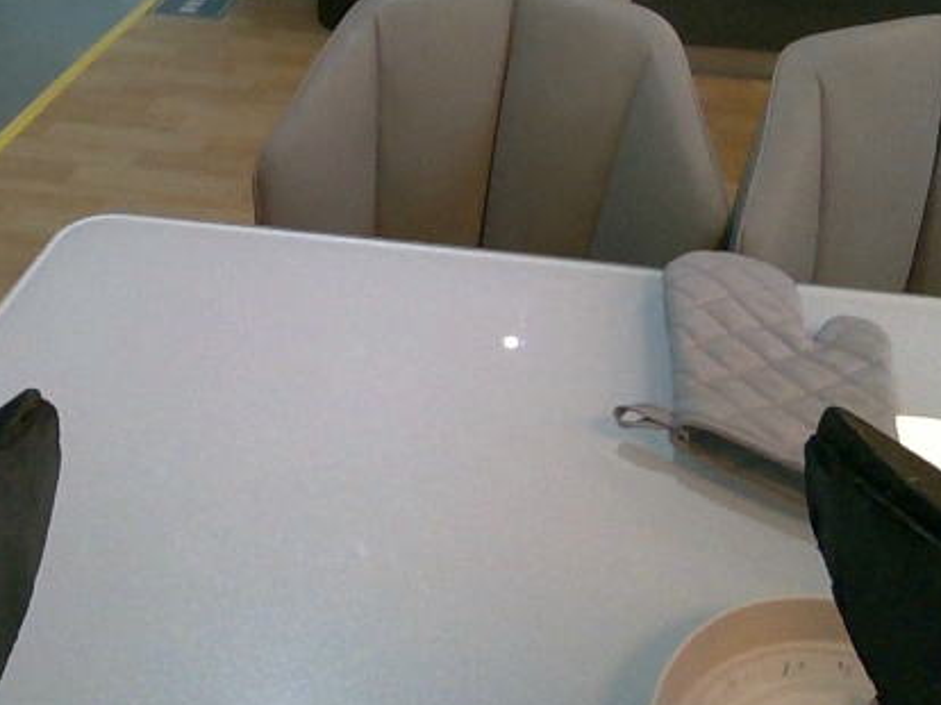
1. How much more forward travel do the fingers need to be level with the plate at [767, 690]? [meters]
I'd say 0.187 m.
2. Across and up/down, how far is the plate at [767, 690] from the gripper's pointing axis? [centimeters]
The in-plane displacement from the gripper axis to the plate at [767, 690] amounts to 19.4 cm right and 33.4 cm down.
